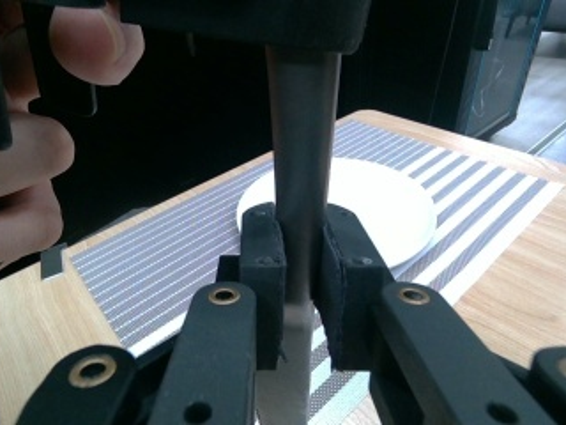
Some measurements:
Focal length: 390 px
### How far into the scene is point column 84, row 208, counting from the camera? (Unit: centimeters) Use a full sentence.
The range from the camera to point column 84, row 208 is 110.4 centimeters.

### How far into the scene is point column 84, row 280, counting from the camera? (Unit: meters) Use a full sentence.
The camera is separated from point column 84, row 280 by 0.363 meters.

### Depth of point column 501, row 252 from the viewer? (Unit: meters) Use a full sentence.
The camera sees point column 501, row 252 at a depth of 0.359 meters.

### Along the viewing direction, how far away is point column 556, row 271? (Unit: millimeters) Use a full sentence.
Measured from the camera, point column 556, row 271 is 336 millimeters away.

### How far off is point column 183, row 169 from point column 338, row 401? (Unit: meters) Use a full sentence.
The distance of point column 338, row 401 from point column 183, row 169 is about 1.113 meters.

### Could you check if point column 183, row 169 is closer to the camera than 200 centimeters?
Yes.

